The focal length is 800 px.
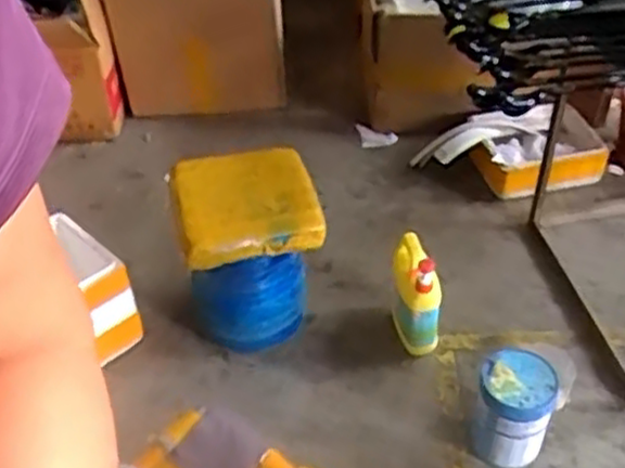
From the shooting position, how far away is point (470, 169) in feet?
5.661

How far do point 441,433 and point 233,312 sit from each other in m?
0.427

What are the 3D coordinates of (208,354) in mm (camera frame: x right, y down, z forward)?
(-191, 224, 1482)

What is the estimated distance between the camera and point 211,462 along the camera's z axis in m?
1.050

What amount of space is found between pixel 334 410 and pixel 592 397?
478 mm

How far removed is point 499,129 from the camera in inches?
66.93

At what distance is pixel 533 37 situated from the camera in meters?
1.209

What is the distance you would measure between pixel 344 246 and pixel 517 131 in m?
0.454

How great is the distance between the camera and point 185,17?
185.6 cm

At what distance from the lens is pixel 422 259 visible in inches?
53.98

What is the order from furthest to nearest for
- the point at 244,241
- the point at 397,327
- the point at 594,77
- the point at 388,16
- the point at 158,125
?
the point at 158,125 → the point at 388,16 → the point at 397,327 → the point at 244,241 → the point at 594,77

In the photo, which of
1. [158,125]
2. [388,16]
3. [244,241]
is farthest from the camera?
[158,125]

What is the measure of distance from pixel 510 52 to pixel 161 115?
3.078ft

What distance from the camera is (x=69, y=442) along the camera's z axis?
1.050 ft

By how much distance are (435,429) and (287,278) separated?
373mm

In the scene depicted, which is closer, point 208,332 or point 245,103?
point 208,332

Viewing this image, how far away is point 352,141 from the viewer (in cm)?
180.1

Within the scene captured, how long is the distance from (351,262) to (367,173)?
9.81 inches

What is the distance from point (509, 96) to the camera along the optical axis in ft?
3.843

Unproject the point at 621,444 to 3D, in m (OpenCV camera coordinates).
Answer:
(0.535, 0.366, 1.349)

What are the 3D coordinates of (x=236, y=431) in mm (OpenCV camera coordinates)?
(-98, 255, 1030)

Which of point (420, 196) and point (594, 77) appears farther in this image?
point (420, 196)
